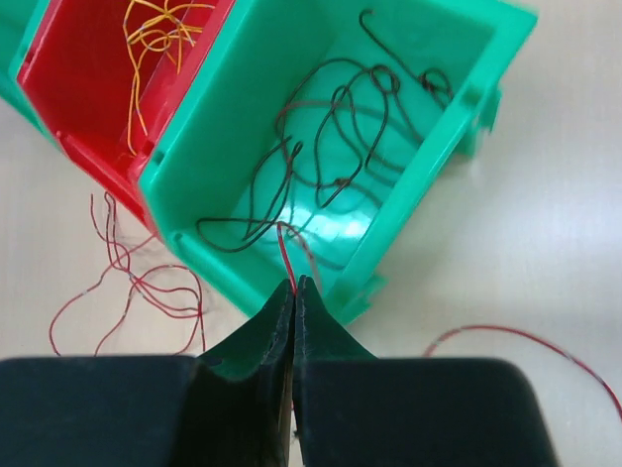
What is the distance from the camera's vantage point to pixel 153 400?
0.104ft

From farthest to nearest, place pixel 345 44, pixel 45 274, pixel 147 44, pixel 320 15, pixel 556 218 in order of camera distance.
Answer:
pixel 45 274
pixel 147 44
pixel 345 44
pixel 320 15
pixel 556 218

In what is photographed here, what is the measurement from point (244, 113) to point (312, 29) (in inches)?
2.47

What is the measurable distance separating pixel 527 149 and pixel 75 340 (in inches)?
13.82

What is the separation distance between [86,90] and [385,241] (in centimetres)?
22.3

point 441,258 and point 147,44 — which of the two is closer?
point 441,258

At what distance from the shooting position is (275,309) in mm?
107

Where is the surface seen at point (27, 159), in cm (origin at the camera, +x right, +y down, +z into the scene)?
(-25.7, -6.7, 35.2)

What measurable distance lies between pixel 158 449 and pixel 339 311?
0.452 feet

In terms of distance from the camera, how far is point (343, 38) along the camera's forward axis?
0.240m

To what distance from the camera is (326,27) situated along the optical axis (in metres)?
0.228

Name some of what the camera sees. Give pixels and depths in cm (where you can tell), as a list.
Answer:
- red cable [284, 252]
- red bin [72, 105]: 25.2 cm

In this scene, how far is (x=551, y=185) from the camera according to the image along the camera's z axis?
0.200 meters

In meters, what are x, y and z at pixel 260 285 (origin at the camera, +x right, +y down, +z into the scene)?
(-0.025, 0.026, 0.198)

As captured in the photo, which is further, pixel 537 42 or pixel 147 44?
pixel 147 44

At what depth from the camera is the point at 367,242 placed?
163mm

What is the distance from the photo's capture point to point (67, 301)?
0.322m

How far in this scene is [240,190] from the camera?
24.9 cm
